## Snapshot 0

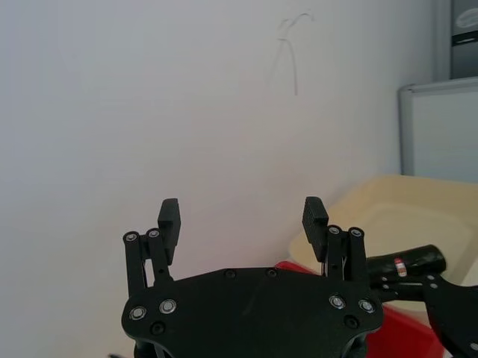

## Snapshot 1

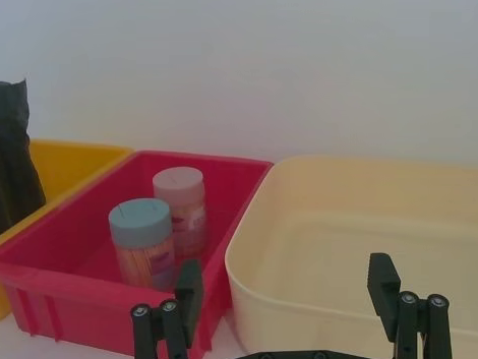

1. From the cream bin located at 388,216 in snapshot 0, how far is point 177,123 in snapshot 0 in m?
Around 0.494 m
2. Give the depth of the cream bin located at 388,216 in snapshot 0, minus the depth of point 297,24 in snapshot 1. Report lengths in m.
0.184 m
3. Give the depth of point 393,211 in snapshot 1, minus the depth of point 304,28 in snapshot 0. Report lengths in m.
-0.091 m
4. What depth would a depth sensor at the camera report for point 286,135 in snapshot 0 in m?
Around 0.569 m
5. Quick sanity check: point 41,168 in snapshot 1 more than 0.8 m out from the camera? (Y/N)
N
